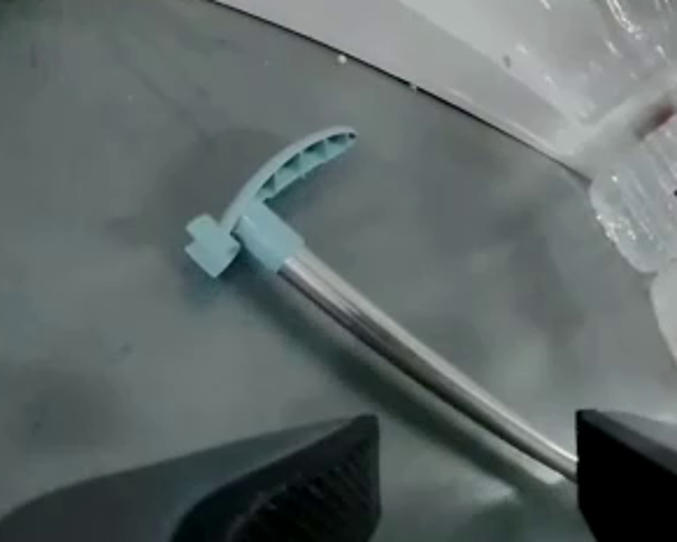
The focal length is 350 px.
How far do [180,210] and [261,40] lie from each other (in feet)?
0.679

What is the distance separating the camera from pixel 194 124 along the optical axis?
0.725 feet

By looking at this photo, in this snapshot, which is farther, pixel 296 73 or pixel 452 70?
pixel 452 70

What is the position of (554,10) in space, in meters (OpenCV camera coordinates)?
(0.229, -0.317, 0.300)

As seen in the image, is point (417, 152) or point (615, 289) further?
point (615, 289)

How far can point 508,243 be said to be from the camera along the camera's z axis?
323 millimetres

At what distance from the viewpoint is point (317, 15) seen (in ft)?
1.028

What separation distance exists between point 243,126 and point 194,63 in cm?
7.0

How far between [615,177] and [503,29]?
1.222ft

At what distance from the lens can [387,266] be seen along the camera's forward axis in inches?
9.31

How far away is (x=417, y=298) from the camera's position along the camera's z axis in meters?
0.233

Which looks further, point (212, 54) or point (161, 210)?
point (212, 54)

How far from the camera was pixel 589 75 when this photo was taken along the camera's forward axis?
0.381 metres

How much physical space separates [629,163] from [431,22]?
0.451 metres

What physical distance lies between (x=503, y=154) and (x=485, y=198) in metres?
0.143

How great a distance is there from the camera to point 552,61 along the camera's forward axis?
1.207ft

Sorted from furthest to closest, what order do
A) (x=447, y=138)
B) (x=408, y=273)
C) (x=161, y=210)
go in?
(x=447, y=138)
(x=408, y=273)
(x=161, y=210)

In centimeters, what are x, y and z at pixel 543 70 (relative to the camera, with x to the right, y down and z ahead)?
(26.1, -28.3, 38.3)

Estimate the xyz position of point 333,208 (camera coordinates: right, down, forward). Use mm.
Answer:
(-4, -42, 241)

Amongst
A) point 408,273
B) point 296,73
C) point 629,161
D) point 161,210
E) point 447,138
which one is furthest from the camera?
point 629,161

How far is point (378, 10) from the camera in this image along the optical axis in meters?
0.312

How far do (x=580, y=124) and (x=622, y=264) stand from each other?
0.856 ft

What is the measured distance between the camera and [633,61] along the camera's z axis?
1.141 ft
